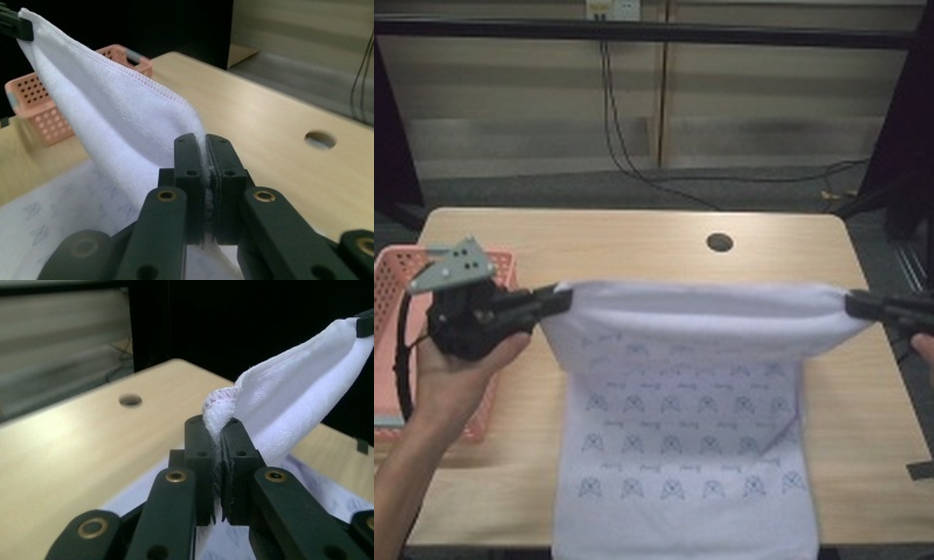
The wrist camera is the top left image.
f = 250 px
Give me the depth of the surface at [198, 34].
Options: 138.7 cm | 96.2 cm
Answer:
138.7 cm
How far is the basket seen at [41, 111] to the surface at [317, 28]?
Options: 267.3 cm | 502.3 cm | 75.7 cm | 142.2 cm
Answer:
142.2 cm
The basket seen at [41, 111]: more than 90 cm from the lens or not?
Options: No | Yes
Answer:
No
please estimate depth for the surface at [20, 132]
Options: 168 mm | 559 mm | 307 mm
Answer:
559 mm
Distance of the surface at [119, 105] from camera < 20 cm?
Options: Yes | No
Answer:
Yes
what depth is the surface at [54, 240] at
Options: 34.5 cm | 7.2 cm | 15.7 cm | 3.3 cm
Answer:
34.5 cm
